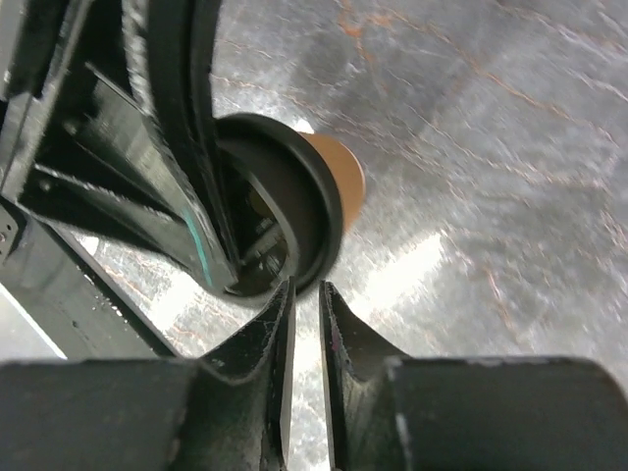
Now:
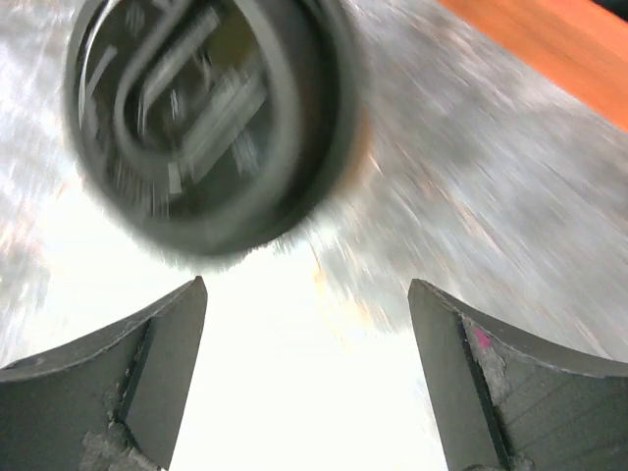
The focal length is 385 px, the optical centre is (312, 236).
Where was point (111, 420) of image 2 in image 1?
on the gripper
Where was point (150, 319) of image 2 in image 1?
on the gripper
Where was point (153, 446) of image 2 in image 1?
on the gripper
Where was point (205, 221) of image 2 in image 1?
moved
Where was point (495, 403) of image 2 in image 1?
on the gripper
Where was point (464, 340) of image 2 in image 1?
on the gripper
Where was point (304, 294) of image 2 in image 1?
out of view
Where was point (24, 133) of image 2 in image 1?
out of view
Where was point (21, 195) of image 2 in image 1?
out of view
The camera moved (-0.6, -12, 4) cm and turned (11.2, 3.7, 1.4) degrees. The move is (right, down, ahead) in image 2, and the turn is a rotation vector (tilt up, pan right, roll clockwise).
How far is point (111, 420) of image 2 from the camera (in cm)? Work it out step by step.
Same point in image 1: it moves with the camera, so can't triangulate
Depth ≈ 7.9 cm
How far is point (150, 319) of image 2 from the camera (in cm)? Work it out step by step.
Same point in image 1: it moves with the camera, so can't triangulate
Depth ≈ 10.2 cm
